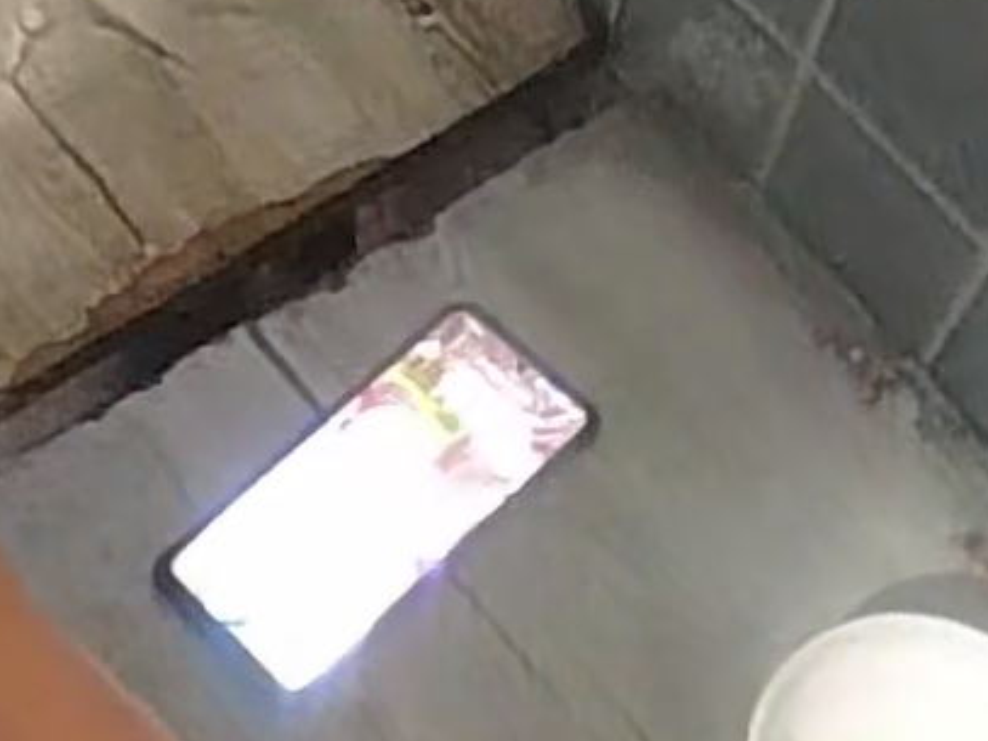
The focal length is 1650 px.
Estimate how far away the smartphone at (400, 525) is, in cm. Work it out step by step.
Edge pixels: (225, 641), (527, 353)
Physical span across the line of sight ≈ 15.7 cm
Span in the image = sqrt((527 - 225)^2 + (641 - 353)^2) = 417 px
Distance from the camera = focal length * physical span / span in the image = 1650 * 15.7 / 417 = 62.1 cm
